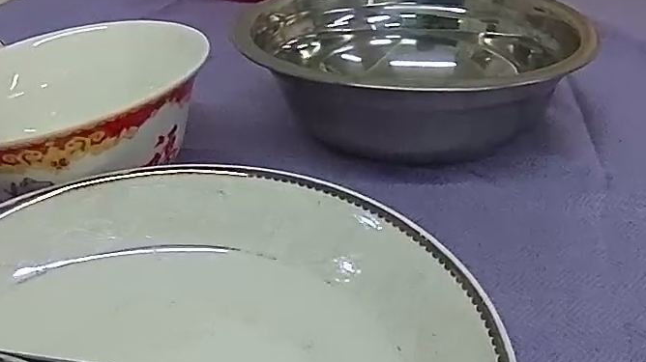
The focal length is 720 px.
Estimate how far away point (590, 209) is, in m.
0.237
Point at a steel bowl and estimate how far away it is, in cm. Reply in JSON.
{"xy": [416, 47], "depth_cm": 30.4}
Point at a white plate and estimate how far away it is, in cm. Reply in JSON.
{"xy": [271, 318], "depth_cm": 17.4}
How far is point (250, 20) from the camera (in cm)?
28.4
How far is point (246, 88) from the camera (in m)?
0.341
